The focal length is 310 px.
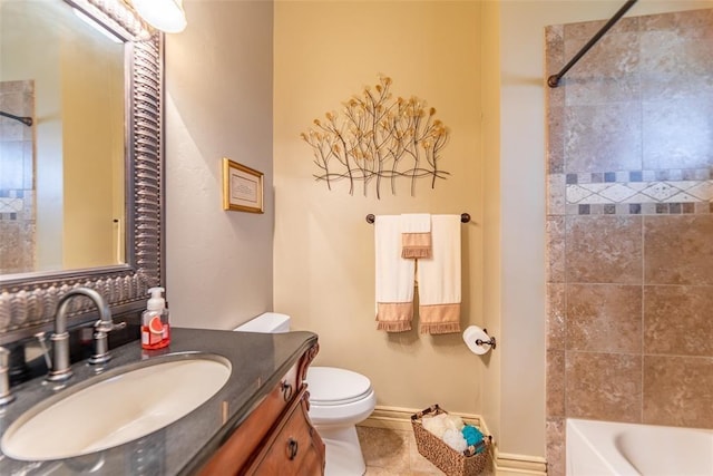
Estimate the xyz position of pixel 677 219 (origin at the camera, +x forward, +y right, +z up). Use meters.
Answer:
(1.31, 1.37, 0.08)

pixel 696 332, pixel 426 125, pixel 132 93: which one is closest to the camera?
pixel 132 93

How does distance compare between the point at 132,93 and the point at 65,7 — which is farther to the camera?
the point at 132,93

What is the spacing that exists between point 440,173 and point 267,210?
110cm

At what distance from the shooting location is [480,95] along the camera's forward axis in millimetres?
1812

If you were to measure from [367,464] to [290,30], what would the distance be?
8.63 feet

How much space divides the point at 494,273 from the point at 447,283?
287mm

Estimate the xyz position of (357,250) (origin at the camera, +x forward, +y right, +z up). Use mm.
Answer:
(1947, 4, -78)

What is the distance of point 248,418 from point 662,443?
68.5 inches

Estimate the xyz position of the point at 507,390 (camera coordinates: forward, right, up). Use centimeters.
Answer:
(142, 70, -70)

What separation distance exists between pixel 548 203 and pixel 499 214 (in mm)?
210

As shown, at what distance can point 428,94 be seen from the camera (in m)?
1.87

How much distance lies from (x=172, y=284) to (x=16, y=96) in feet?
2.20

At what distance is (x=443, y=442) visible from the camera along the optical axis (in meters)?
1.55

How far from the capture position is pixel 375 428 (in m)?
1.91

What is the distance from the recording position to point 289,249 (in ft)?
6.63

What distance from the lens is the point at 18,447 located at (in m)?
0.48

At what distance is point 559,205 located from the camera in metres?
1.38

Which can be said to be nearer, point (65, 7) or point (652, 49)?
point (65, 7)

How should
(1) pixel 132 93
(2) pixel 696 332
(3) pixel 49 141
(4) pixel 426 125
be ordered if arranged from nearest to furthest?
(3) pixel 49 141
(1) pixel 132 93
(2) pixel 696 332
(4) pixel 426 125

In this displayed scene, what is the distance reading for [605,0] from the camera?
4.48ft

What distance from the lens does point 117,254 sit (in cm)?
91

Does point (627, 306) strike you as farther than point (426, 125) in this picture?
No
